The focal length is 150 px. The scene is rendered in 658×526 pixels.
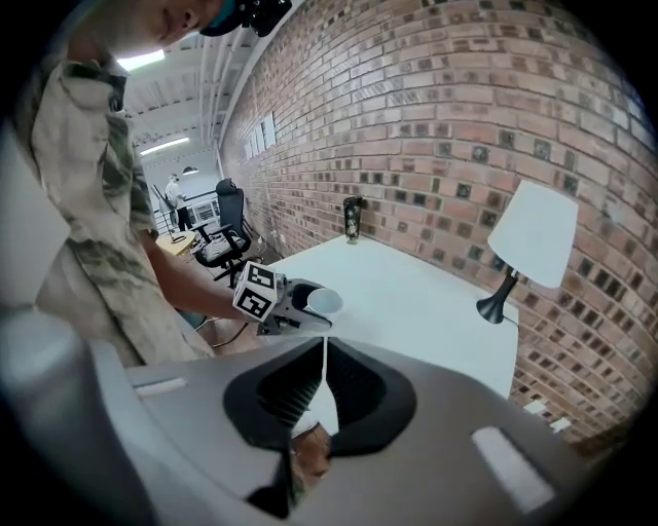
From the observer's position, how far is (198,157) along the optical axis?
3.094 m

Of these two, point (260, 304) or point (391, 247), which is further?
point (391, 247)

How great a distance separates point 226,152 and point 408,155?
14.495 ft

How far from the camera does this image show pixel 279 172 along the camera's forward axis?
1.237m

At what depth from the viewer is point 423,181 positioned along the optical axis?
45.1 cm

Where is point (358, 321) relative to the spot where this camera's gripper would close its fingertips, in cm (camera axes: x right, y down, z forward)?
(8.1, 9.8, 26.7)

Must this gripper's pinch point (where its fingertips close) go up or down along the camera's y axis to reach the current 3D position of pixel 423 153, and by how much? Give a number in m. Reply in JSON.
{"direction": "up", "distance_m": 0.410}

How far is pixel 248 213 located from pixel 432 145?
3420 millimetres

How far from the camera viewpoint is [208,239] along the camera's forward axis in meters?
1.634

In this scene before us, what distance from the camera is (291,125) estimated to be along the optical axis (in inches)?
33.28

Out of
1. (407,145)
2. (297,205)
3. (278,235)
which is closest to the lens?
(407,145)

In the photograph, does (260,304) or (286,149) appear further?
(286,149)

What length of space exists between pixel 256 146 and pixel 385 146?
1624mm

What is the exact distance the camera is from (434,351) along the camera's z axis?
0.911ft

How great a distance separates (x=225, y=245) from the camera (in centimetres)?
146.4

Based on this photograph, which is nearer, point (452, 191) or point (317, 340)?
point (317, 340)

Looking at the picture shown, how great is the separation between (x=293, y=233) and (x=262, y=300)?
1332 mm

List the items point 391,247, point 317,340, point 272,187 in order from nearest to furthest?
1. point 317,340
2. point 391,247
3. point 272,187

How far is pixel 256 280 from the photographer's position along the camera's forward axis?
251mm

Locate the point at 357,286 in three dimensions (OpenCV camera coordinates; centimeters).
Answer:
(9.0, 7.9, 48.3)

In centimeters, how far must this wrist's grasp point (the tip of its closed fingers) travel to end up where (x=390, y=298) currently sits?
37.5

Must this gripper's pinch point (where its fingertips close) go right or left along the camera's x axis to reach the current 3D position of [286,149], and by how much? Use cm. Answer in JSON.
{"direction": "left", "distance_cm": 31.7}

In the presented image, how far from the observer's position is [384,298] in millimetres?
430

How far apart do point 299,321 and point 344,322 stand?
144 millimetres

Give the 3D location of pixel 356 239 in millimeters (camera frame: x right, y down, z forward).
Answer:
(134, -105, 752)

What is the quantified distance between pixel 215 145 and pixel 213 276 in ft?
13.701

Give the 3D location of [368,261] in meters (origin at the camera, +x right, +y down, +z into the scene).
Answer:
(0.154, 0.001, 0.593)
